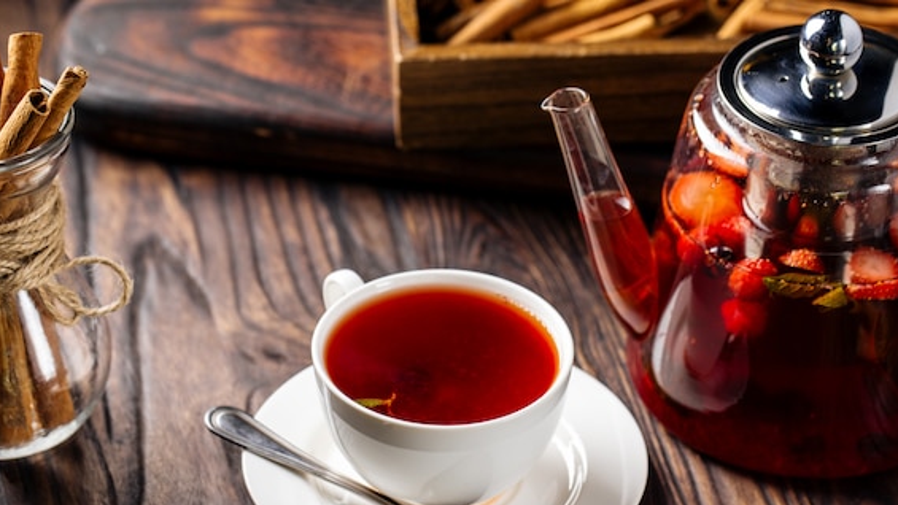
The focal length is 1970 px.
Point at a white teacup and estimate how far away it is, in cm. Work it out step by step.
Pixel: (436, 443)
Edge pixels: (325, 313), (525, 472)
Span in pixels = sqrt((525 - 325)^2 + (472 - 313)^2) = 256 px
True span ≈ 9.3 cm
Distance from the camera = focal length * true span / span in pixels = 1970 * 9.3 / 256 = 71.6 cm
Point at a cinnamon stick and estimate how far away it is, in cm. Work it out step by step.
Pixel: (11, 380)
Edge pixels: (3, 296), (16, 443)
Span in pixels = sqrt((16 - 3)^2 + (443 - 296)^2) = 148 px
True span ≈ 5.7 cm
Distance from the camera = focal length * true span / span in pixels = 1970 * 5.7 / 148 = 75.9 cm
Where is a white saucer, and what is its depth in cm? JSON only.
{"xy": [544, 496], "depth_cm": 75.8}
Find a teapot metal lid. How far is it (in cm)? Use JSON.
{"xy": [830, 83], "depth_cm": 71.5}
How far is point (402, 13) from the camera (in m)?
0.893
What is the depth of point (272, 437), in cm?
76.3
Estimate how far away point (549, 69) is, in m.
0.889
